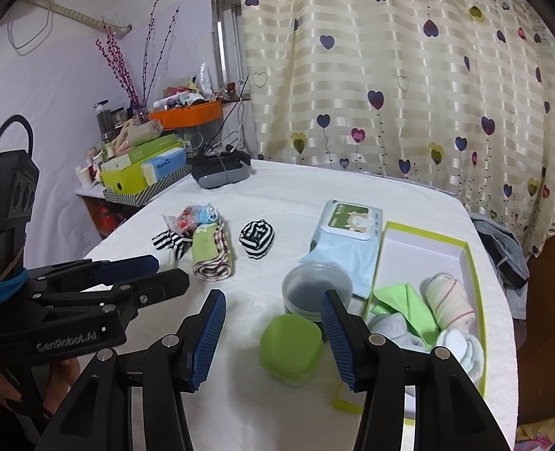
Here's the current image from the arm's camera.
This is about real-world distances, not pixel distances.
point-to-point distance the spot at [278, 63]–the spot at [344, 261]: 626 mm
lens-to-spot at [344, 261] distance: 253 mm
the spot at [453, 262] or the spot at [154, 61] in front: The spot at [453, 262]
relative depth the spot at [278, 63] wrt the spot at [268, 199]: 86 mm
the spot at [316, 238] depth estimate: 293 mm
depth to the spot at [381, 84]: 566 mm
direct distance the spot at [453, 262]–the spot at [316, 238]: 238 mm
